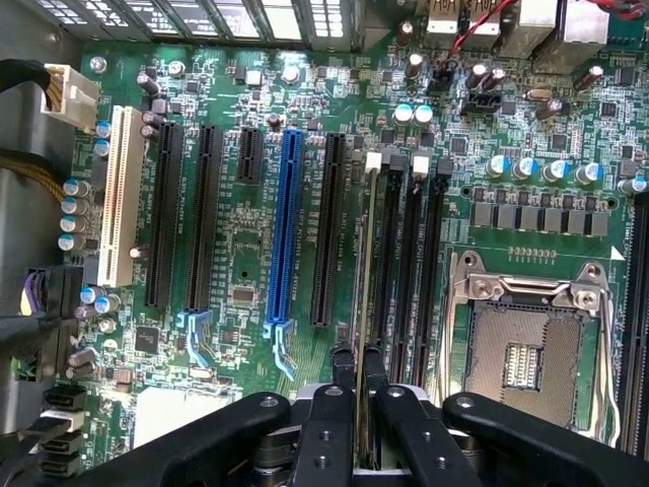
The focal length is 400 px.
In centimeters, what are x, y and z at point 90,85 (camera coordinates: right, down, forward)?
(-11.5, -8.0, 19.5)

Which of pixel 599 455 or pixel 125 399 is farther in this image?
pixel 125 399

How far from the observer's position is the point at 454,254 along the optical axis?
0.168m

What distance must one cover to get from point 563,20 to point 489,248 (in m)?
0.097

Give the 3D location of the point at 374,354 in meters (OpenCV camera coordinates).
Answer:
(0.019, 0.040, 0.149)

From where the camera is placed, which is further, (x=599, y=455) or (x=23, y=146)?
(x=23, y=146)

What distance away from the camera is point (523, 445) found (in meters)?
0.086

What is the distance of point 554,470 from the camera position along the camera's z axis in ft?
0.264

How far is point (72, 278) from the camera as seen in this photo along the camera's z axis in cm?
19.5

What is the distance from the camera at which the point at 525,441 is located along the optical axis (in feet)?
0.282

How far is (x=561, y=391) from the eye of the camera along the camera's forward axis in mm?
182

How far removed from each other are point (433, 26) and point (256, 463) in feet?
0.591

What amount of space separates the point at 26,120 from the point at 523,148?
23.3cm

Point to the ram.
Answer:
[362, 284]

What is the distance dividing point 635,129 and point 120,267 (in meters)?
0.248

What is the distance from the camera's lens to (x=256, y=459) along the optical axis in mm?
96

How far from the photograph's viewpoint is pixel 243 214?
19.7cm
